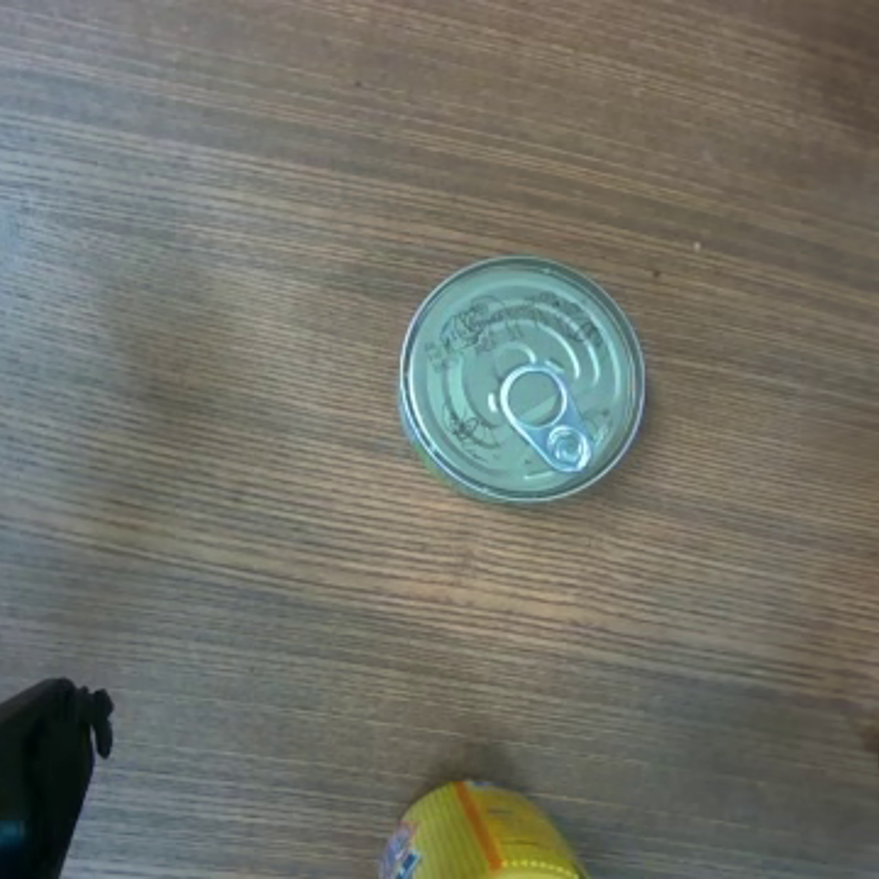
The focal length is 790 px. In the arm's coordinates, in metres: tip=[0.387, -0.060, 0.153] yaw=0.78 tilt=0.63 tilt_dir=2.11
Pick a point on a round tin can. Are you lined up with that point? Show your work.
Round tin can: pixel (523, 367)
Where the gripper would land if it went straight down: (400, 623)
Offset right in the image ≈ 0.034 m
Offset up in the image ≈ 0.078 m
Image right, in the arm's axes = (cos(yaw), sin(yaw)) = (cos(0.78), sin(0.78)) = (0.711, 0.703)
Image up, in the arm's axes = (-sin(yaw), cos(yaw)) = (-0.703, 0.711)
Move = offset right × image right + offset up × image up = 0.034 × (0.711, 0.703) + 0.078 × (-0.703, 0.711) = (-0.031, 0.079) m
Goal = tip + move = (0.387, -0.060) + (-0.031, 0.079) = (0.356, 0.019) m
Distance to move = √((-0.031)² + 0.079²) = 0.085 m
Lined up (within 0.02 m)? 0.085 ≥ 0.02, so no
